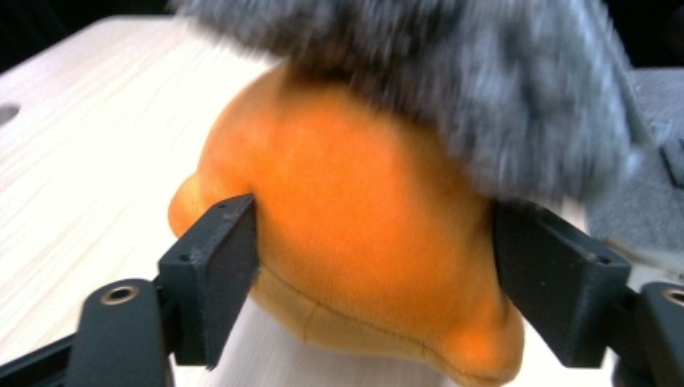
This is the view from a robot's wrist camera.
does the orange plush toy @ (355,242) sit further than 20 centimeters away from the lens
Format: JSON
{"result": false}
Please tell me the depth of the point at (546,355) as seen from the camera. (in cm) Format: JSON
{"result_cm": 14.9}
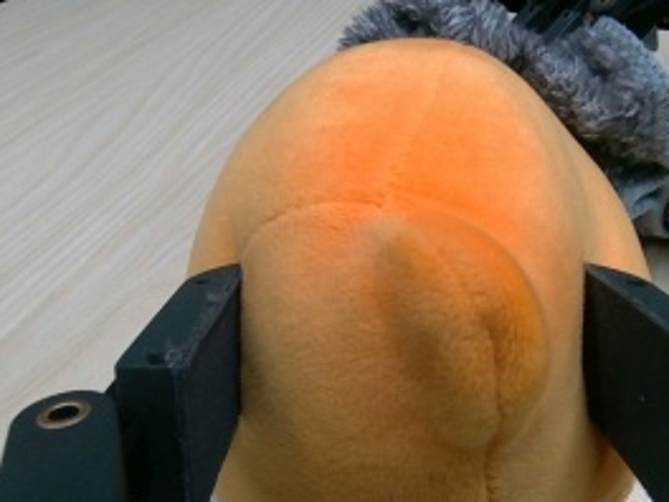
does the plush @ (396,216) sit further than 3 centimeters away from the lens
Format: JSON
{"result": true}
Please tell me the depth of the point at (546,495) as seen from the camera. (in cm) Format: JSON
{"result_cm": 7.9}
